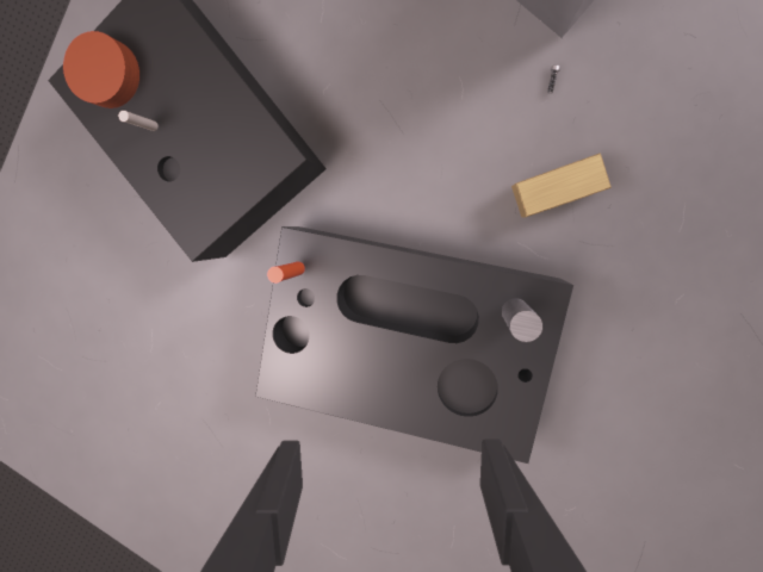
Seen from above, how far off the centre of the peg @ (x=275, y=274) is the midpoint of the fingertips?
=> around 10.3 cm
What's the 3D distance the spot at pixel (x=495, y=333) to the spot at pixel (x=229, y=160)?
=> around 21.4 cm
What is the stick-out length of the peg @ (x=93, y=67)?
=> around 1.5 cm
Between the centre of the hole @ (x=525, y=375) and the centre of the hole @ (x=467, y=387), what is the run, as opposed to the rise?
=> around 4.0 cm
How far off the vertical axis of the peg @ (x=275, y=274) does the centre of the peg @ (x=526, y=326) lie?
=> around 15.2 cm
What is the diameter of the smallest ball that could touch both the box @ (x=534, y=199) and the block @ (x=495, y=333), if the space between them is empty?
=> around 3.8 cm
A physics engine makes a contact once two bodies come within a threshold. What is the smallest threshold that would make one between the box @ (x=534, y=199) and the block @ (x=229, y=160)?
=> around 13.8 cm
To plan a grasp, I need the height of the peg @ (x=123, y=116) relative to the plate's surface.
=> around 3.0 cm
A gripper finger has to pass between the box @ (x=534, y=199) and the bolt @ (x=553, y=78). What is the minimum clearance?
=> around 5.1 cm
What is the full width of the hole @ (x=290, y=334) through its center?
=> around 2.8 cm
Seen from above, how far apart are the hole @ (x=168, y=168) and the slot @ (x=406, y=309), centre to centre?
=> around 19.0 cm
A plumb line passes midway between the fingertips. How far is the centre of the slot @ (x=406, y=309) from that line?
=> around 2.9 cm
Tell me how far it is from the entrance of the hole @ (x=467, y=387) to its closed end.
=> around 0.6 cm
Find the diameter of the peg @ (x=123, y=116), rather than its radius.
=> around 0.7 cm
